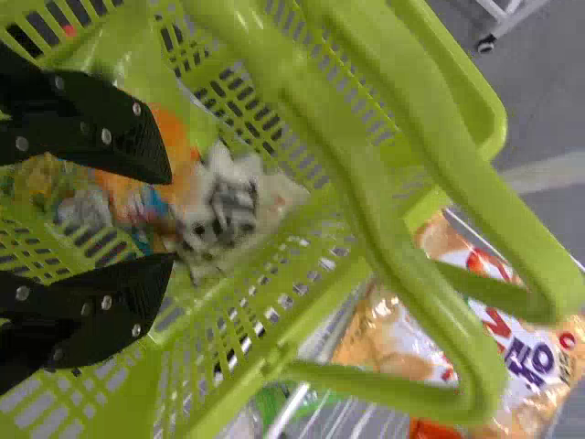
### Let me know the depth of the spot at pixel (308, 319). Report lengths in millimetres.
198

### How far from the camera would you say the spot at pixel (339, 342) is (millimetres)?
338

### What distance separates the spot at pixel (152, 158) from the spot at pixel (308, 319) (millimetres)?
115

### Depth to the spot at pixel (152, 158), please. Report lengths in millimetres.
159

